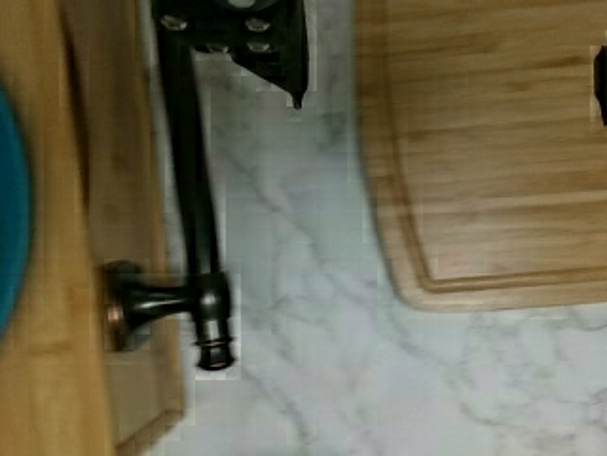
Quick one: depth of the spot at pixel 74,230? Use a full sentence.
The spot at pixel 74,230 is at a depth of 31.2 cm.
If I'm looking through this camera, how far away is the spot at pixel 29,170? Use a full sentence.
The spot at pixel 29,170 has a depth from the camera of 31.4 cm.
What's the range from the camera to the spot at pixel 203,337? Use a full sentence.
The spot at pixel 203,337 sits 34.3 cm from the camera.
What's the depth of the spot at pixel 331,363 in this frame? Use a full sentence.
The image puts the spot at pixel 331,363 at a depth of 42.6 cm.
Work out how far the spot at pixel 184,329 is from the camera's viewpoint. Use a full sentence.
The camera sees the spot at pixel 184,329 at a depth of 43.4 cm.
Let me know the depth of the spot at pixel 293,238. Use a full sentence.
The spot at pixel 293,238 sits 43.1 cm from the camera.
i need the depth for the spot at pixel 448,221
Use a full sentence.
The spot at pixel 448,221 lies at roughly 40.4 cm from the camera.
